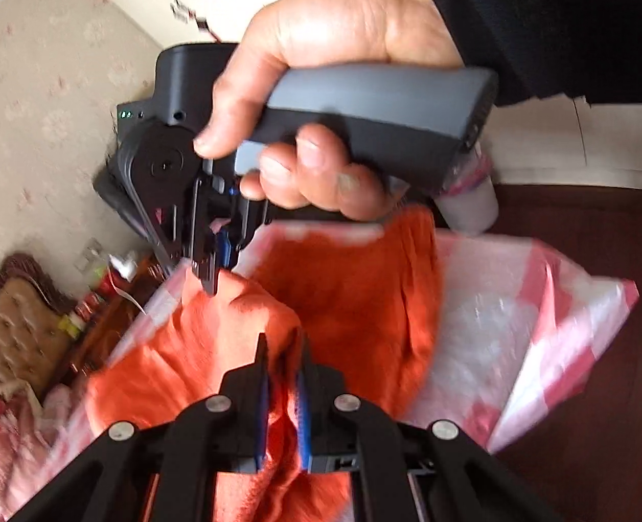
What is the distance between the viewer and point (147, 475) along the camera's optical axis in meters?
0.056

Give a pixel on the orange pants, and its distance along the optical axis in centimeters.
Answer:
[352, 301], 17.3 centimeters

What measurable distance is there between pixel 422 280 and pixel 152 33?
1991 mm

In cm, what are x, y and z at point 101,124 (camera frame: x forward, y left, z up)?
(122.6, 111.1, 72.1)

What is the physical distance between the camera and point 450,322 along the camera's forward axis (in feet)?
0.523

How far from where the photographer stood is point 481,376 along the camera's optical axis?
0.428ft

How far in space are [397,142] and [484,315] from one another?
108mm

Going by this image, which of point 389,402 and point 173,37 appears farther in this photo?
point 173,37

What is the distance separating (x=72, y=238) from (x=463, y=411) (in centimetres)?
168.3

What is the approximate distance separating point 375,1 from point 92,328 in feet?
4.319

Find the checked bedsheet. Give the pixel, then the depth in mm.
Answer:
(516, 338), 134 mm

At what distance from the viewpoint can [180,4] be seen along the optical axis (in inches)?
39.10

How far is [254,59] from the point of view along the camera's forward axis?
0.300ft

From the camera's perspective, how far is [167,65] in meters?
0.108

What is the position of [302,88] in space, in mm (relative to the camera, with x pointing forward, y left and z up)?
(94, 5, 58)

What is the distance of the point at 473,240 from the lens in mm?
184

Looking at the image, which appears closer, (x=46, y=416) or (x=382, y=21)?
(x=382, y=21)

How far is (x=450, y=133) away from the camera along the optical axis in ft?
0.257
